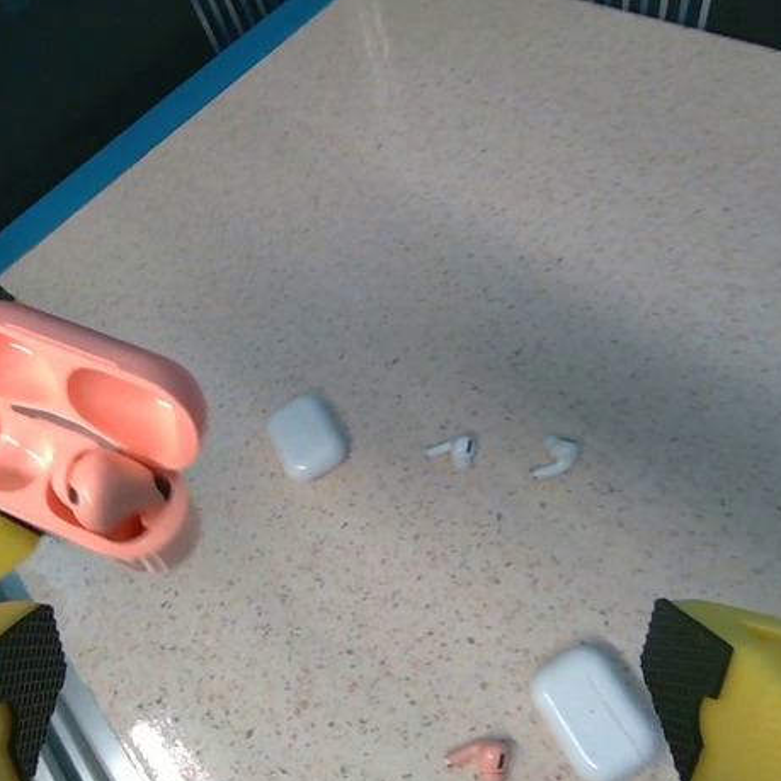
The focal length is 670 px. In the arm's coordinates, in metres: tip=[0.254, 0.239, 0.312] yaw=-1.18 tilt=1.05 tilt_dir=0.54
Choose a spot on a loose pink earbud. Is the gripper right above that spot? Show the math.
Loose pink earbud: at (480, 759)
Going straight down, the gripper lands at: (495, 759)
Offset right in the picture ≈ -0.007 m
Offset up in the picture ≈ 0.001 m
Picture right, in the arm's axes = (cos(yaw), sin(yaw)) = (cos(-1.18), sin(-1.18)) = (0.381, -0.925)
Picture up, in the arm's axes = (-sin(yaw), cos(yaw)) = (0.925, 0.381)
Move = offset right * picture right + offset up * picture up = -0.007 * (0.381, -0.925) + 0.001 * (0.925, 0.381) = (-0.002, 0.007) m
Goal = tip + move = (0.254, 0.239) + (-0.002, 0.007) = (0.252, 0.246) m
Distance to move = sqrt((-0.002)^2 + 0.007^2) = 0.007 m
Lined up (within 0.02 m)? 0.007 < 0.02, so yes
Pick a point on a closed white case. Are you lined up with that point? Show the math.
Closed white case: at (594, 713)
Going straight down, the gripper lands at: (495, 759)
Offset right in the picture ≈ 0.051 m
Offset up in the picture ≈ 0.018 m
Picture right, in the arm's axes = (cos(yaw), sin(yaw)) = (cos(-1.18), sin(-1.18)) = (0.381, -0.925)
Picture up, in the arm's axes = (-sin(yaw), cos(yaw)) = (0.925, 0.381)
Move = offset right * picture right + offset up * picture up = 0.051 * (0.381, -0.925) + 0.018 * (0.925, 0.381) = (0.036, -0.040) m
Goal = tip + move = (0.254, 0.239) + (0.036, -0.040) = (0.290, 0.199) m
Distance to move = sqrt(0.036^2 + (-0.040)^2) = 0.054 m
Lined up (within 0.02 m)? 0.054 >= 0.02, so no
